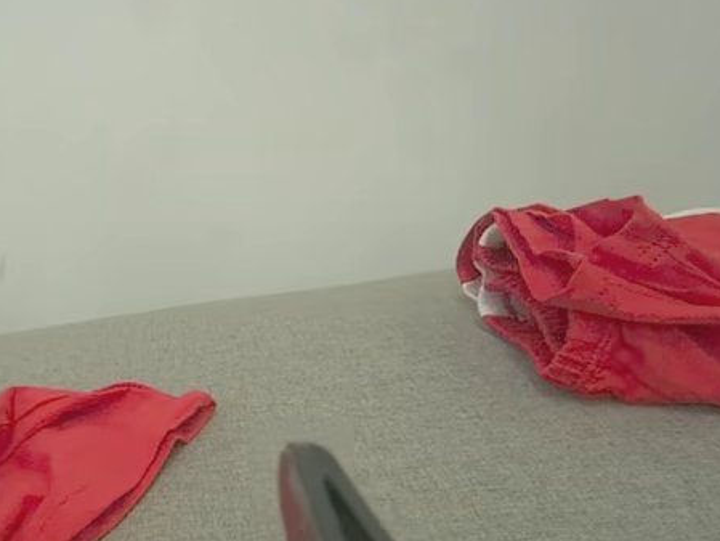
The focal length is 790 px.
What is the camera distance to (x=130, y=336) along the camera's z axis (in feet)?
1.41

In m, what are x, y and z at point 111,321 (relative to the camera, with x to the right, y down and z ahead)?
(-0.145, 0.026, 0.455)

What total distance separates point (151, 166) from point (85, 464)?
0.36 m

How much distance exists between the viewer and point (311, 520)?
95mm

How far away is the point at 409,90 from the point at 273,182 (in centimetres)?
11.4

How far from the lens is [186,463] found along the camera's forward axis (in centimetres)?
30.0

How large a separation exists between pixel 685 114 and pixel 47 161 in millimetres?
472

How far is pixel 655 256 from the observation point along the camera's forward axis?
34.2 cm

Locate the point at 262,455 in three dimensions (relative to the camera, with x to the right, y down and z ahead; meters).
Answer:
(-0.036, 0.071, 0.305)

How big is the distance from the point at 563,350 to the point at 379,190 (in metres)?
0.33

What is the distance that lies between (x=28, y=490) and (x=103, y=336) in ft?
0.58

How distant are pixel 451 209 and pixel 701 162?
0.617 feet

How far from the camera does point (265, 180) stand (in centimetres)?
62.7

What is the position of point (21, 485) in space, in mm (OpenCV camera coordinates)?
(-122, 76, 264)

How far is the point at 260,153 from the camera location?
61.9 centimetres

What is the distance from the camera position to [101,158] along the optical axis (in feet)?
1.95

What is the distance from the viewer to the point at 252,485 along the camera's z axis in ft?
0.94

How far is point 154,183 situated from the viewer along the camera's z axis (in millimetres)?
607
